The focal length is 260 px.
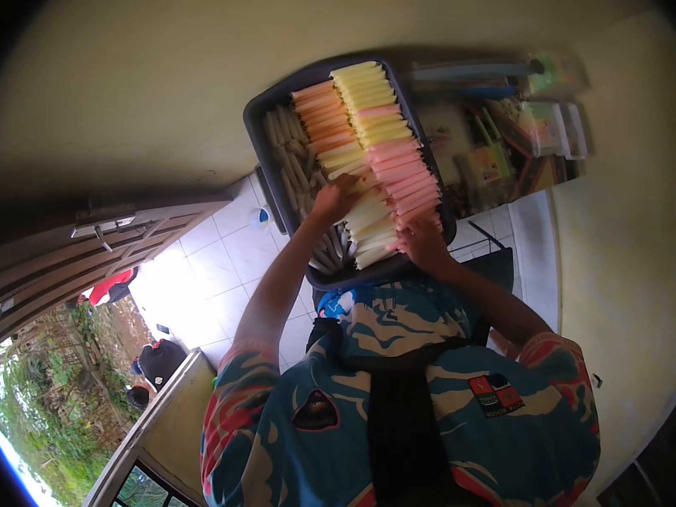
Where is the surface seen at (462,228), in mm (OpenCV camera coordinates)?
(713, -143, 1365)

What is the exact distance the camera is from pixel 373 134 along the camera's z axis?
0.537m

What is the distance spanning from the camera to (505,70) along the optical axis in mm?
473

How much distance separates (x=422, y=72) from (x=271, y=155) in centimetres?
41.9

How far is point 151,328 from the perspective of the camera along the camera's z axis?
207.3 cm

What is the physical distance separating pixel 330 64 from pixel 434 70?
0.836ft

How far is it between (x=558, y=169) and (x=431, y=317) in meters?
0.775

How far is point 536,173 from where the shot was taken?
2.133 feet

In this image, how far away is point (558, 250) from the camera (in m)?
1.023

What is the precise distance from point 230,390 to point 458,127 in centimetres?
79.2

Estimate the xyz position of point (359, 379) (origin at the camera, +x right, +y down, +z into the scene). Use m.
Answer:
(0.023, 0.141, 0.266)

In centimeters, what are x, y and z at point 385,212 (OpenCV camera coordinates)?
(10.7, -9.3, 58.1)

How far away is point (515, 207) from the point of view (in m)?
1.274

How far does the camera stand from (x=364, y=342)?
35.8cm

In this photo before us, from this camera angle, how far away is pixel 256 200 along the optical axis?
1.301 meters

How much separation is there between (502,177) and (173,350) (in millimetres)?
2396

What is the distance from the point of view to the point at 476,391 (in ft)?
0.695

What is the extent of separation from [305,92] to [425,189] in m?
0.365
